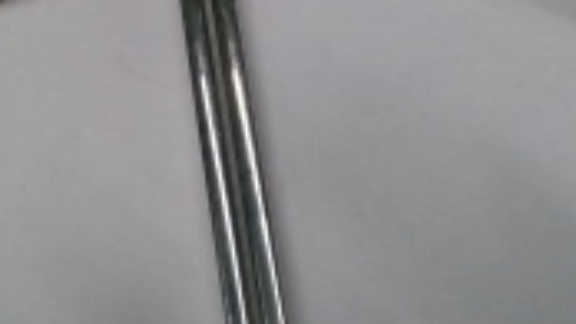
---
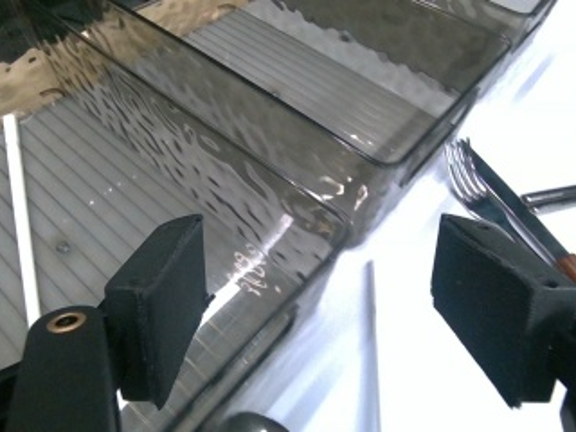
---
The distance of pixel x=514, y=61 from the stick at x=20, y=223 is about 424 mm.
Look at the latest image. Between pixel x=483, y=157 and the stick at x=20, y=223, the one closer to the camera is the stick at x=20, y=223.
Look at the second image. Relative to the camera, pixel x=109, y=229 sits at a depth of 228 mm.
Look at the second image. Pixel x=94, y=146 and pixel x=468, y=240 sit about 251 mm from each other.
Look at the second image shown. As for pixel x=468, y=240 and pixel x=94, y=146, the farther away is pixel x=94, y=146.
